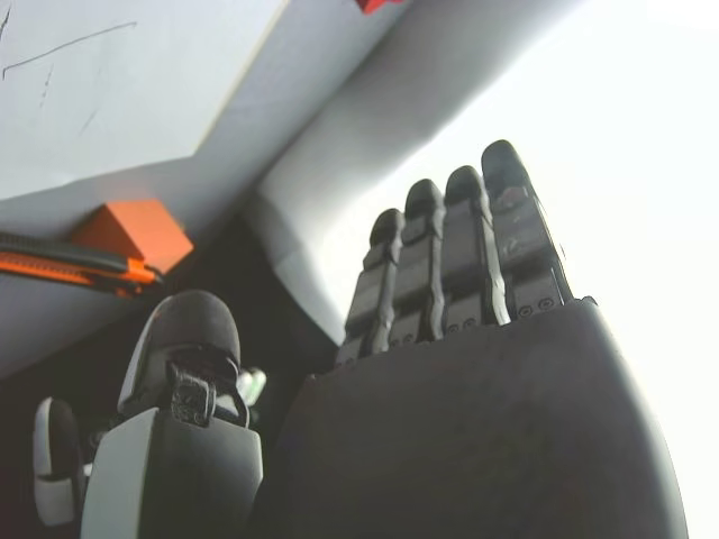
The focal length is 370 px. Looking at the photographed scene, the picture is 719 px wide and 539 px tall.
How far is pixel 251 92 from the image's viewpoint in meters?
0.293

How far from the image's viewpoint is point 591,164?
1.213 feet

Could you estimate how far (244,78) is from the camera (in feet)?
0.883

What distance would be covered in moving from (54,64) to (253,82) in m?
0.141

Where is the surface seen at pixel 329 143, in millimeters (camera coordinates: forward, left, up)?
(435, 64, 169)

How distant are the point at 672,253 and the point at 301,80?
40.6 cm

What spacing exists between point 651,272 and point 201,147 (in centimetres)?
47.0

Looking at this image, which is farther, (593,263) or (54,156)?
(593,263)

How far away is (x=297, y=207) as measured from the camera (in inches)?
19.32

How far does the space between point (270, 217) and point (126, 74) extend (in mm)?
351

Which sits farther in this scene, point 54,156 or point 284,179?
point 284,179

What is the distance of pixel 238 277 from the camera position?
0.696 metres

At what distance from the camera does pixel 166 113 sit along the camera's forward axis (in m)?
0.248

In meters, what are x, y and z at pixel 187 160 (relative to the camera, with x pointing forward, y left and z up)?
(0.326, 0.174, 0.112)

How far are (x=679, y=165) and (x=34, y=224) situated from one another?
1.777 ft

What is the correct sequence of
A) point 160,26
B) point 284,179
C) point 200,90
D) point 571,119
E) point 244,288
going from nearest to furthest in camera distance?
point 160,26, point 200,90, point 571,119, point 284,179, point 244,288

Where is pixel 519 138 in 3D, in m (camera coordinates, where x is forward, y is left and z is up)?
(0.378, -0.138, 0.151)

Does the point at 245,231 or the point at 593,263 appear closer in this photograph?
the point at 593,263

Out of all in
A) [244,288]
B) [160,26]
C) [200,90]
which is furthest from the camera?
[244,288]

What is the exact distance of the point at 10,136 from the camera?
18.1 cm

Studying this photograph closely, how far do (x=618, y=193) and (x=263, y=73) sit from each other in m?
0.349

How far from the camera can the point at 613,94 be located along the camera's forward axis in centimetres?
32.9

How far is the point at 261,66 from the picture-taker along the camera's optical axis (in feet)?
0.887
